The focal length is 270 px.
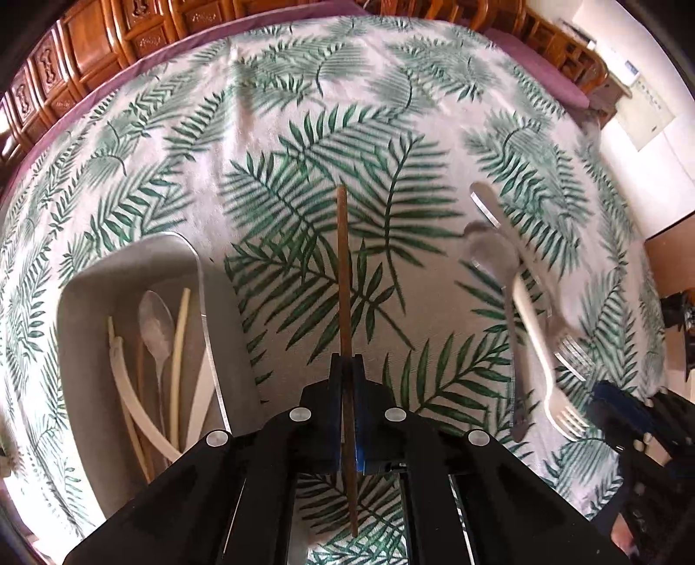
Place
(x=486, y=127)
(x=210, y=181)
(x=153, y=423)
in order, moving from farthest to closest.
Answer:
(x=486, y=127), (x=210, y=181), (x=153, y=423)

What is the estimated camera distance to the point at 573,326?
162mm

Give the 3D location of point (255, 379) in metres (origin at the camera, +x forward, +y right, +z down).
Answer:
(0.144, -0.053, 0.048)

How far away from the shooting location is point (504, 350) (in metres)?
0.155

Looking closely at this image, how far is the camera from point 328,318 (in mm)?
154

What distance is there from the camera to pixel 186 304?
0.475ft

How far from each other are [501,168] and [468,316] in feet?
0.478

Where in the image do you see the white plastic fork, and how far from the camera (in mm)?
[543,347], 154 mm

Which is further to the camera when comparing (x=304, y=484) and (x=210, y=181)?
(x=210, y=181)

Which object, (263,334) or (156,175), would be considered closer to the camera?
(263,334)

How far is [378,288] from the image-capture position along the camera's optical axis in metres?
0.160

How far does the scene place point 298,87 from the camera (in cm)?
20.4

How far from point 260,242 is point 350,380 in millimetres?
106

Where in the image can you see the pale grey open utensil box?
(87, 278)

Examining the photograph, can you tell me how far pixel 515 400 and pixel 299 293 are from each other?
162 mm

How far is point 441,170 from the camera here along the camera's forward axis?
7.28 inches

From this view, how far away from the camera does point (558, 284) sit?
170 millimetres

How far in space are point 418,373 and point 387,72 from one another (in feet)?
0.994

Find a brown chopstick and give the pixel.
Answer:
(344, 269)

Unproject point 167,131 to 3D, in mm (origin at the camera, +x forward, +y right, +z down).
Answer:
(186, -183, -168)
